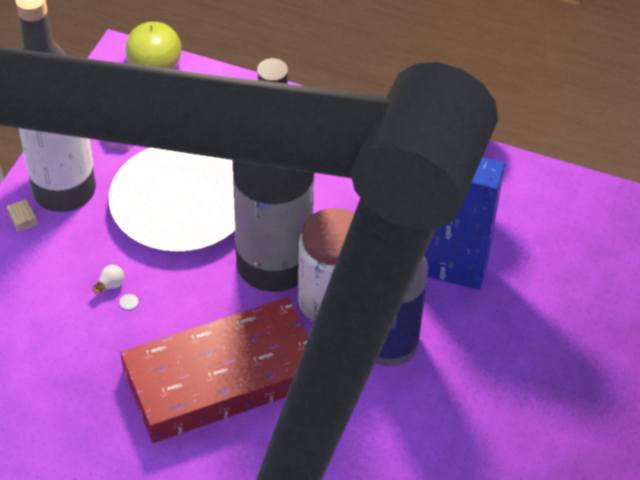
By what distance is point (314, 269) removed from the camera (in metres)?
1.572

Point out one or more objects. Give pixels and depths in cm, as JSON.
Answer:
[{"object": "plate", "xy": [174, 199], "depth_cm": 175.6}, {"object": "box", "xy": [215, 369], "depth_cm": 156.9}]

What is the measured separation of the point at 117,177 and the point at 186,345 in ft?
0.881

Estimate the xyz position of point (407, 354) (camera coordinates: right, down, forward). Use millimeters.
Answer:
(95, 125, 1611)

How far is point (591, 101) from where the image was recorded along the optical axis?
3173mm

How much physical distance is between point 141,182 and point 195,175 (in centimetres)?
6.6

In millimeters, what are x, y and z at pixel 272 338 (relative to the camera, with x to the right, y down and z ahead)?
(-51, 106, 1595)

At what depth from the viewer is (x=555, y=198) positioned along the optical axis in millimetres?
1773

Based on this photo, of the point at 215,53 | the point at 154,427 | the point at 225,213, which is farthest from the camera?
the point at 215,53

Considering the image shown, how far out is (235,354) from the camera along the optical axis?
62.24 inches

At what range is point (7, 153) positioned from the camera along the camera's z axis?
3049 mm

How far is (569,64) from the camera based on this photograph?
3242 mm

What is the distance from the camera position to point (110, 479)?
1.525 metres

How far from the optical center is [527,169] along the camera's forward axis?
180.1 centimetres

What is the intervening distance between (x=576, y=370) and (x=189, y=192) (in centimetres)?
50.1

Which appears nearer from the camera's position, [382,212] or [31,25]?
[382,212]

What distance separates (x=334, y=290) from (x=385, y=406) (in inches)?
25.13

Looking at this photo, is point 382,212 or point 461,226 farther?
point 461,226
